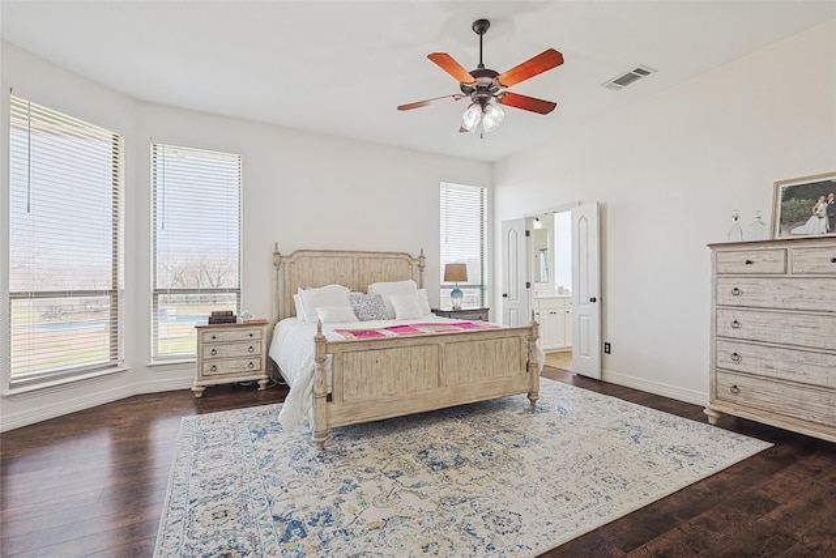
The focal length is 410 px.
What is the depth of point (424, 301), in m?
5.070
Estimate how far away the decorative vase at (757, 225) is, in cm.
328.3
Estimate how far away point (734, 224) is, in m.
3.379
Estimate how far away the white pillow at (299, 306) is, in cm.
466.4
